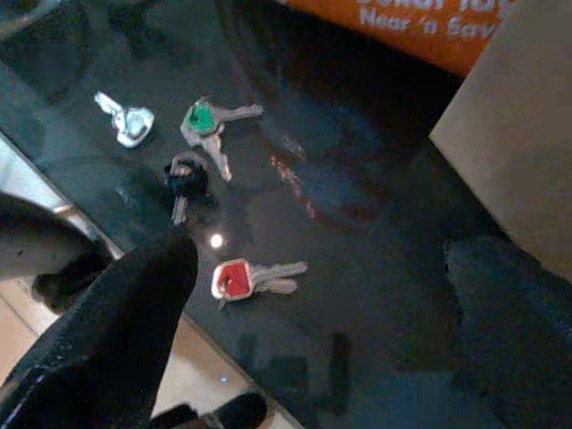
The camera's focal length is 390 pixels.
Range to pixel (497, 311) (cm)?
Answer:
7.9 cm
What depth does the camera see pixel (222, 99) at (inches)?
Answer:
10.5 in
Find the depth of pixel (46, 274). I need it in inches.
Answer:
17.4 in
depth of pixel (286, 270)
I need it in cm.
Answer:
22.4 cm
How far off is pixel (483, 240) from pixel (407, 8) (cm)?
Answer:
18.6 cm
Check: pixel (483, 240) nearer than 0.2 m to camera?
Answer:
yes
